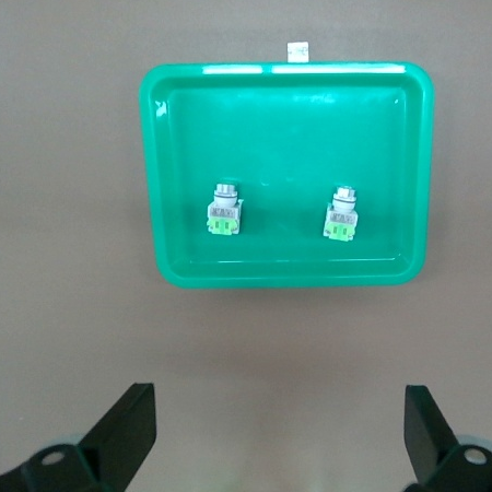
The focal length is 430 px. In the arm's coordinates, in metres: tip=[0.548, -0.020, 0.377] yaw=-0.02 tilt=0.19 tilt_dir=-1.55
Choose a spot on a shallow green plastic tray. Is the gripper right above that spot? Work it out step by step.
Shallow green plastic tray: pixel (289, 131)
Where the gripper would land: (297, 199)
Gap right in the image ~ -0.007 m
Gap up in the image ~ 0.084 m
Image right, in the arm's axes = (cos(yaw), sin(yaw)) = (cos(-0.02), sin(-0.02)) = (1.000, -0.020)
Image up, in the arm's axes = (-sin(yaw), cos(yaw)) = (0.020, 1.000)
Move = gap right * image right + gap up * image up = -0.007 * (1.000, -0.020) + 0.084 * (0.020, 1.000) = (-0.005, 0.084) m
Target = tip + move = (0.548, -0.020) + (-0.005, 0.084) = (0.543, 0.064) m
Length of the move = sqrt((-0.005)**2 + 0.084**2) = 0.084 m
Lined up (within 0.02 m)? 0.084 >= 0.02, so no
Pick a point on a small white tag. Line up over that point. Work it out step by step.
Small white tag: pixel (299, 49)
Where the gripper would land: (297, 199)
Gap right in the image ~ 0.007 m
Gap up in the image ~ 0.176 m
Image right, in the arm's axes = (cos(yaw), sin(yaw)) = (cos(-0.02), sin(-0.02)) = (1.000, -0.020)
Image up, in the arm's axes = (-sin(yaw), cos(yaw)) = (0.020, 1.000)
Move = gap right * image right + gap up * image up = 0.007 * (1.000, -0.020) + 0.176 * (0.020, 1.000) = (0.011, 0.176) m
Target = tip + move = (0.548, -0.020) + (0.011, 0.176) = (0.559, 0.156) m
Length of the move = sqrt(0.011**2 + 0.176**2) = 0.176 m
Lined up to begin with (within 0.02 m)? 0.176 >= 0.02, so no
